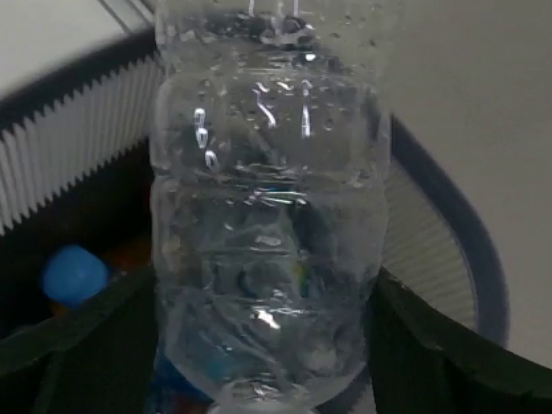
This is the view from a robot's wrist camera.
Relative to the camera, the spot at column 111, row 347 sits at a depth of 4 inches.
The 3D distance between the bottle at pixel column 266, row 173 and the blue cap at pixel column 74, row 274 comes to 8 inches.
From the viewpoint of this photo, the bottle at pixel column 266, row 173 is 5 inches away.
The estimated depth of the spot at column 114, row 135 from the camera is 12 inches.
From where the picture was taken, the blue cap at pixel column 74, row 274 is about 11 inches away.
